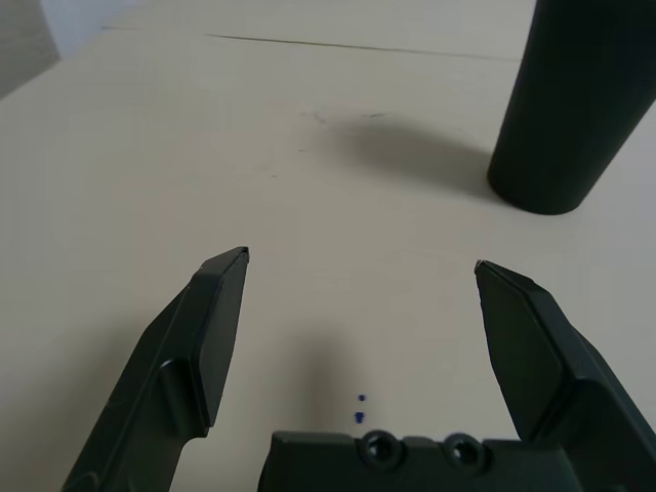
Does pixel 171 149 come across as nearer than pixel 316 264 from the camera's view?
No

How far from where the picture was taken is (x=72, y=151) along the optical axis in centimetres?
28.0

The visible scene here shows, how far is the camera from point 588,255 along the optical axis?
216mm

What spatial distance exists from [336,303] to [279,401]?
0.052 metres

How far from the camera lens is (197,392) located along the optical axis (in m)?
0.083

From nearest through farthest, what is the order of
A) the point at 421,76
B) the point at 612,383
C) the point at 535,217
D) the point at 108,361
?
the point at 612,383, the point at 108,361, the point at 535,217, the point at 421,76

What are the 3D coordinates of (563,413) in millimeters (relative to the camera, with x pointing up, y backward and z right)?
(-34, -81, 47)

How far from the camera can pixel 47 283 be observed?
197mm

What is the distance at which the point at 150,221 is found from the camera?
0.233 meters

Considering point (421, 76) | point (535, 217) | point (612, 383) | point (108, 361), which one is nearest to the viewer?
point (612, 383)

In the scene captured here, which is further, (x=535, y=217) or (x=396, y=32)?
(x=396, y=32)

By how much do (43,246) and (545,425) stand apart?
23.9cm

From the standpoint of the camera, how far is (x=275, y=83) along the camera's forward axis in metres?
0.358

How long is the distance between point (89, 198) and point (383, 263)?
0.181m

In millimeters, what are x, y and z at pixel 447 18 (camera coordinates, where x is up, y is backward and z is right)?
(288, -511, 150)

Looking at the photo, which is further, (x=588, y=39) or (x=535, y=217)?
(x=535, y=217)

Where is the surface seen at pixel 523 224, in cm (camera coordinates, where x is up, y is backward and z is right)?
(1.3, -23.5, 11.3)

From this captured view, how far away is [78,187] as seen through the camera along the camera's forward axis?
0.252 meters

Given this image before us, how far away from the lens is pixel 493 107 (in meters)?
0.343

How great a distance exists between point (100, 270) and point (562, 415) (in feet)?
0.675

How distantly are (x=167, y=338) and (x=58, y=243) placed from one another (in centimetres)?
17.6

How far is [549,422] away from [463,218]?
16.6 cm

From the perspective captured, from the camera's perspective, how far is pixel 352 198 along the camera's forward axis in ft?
0.816
